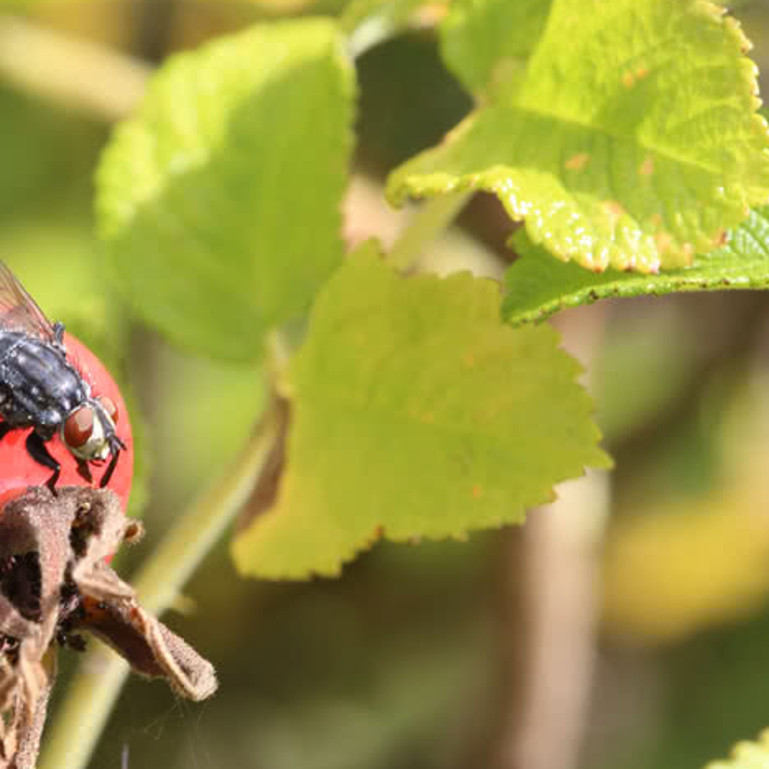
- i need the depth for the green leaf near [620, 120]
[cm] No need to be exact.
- Estimated at 13 centimetres.
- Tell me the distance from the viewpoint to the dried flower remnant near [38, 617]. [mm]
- Looks like 127 millimetres.
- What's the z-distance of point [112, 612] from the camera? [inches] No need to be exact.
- Looks like 5 inches.
